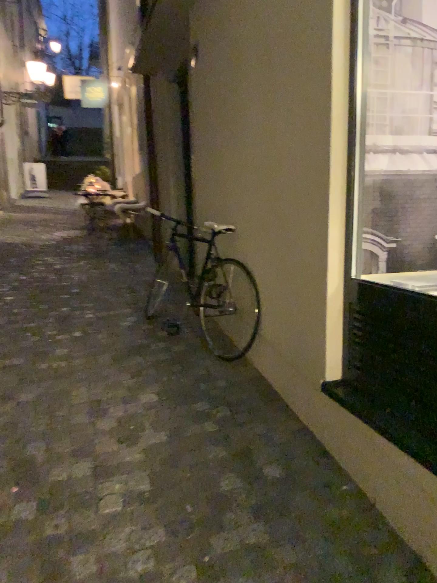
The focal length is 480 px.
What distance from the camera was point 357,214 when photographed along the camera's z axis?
1.99m

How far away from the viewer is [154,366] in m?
3.09

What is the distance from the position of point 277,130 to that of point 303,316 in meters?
0.91

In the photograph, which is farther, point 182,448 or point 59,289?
point 59,289

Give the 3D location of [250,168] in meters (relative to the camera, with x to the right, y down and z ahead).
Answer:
(0.19, -0.66, 2.73)

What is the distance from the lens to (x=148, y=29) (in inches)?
179

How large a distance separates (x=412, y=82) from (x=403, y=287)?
2.97ft

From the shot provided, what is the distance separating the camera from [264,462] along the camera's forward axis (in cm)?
209

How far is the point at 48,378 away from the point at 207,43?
254 centimetres

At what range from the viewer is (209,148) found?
11.5 feet

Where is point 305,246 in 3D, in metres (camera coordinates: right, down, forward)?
(0.39, -0.17, 2.13)

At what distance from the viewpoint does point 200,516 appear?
178 centimetres

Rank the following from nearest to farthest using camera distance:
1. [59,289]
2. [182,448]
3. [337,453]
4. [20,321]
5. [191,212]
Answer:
[337,453] < [182,448] < [20,321] < [191,212] < [59,289]

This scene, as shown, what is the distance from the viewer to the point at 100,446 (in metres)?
2.24

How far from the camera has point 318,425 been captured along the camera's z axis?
85.4 inches

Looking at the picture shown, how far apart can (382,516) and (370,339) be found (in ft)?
2.06

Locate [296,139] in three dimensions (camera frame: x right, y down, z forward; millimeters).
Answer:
(352, -657, 2170)

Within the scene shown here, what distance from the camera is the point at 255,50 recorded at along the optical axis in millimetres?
2576

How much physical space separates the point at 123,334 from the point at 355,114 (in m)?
2.36

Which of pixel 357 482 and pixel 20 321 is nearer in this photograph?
pixel 357 482

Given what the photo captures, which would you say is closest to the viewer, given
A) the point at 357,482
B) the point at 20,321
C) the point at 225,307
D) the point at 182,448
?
the point at 357,482

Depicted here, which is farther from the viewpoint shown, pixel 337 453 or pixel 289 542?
pixel 337 453

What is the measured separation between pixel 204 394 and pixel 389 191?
145 centimetres
